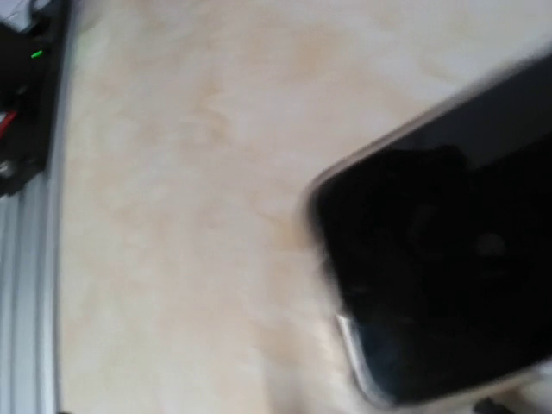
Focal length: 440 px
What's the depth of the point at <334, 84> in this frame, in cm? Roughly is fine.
Somewhere near 15 cm.

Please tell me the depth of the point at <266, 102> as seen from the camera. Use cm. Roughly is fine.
The camera is 17 cm from the point at <266, 102>.

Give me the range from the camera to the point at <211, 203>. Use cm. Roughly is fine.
Roughly 17 cm.

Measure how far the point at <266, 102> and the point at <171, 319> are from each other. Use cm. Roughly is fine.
Close to 9 cm.

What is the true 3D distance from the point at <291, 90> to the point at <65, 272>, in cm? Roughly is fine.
Best guess: 15 cm.

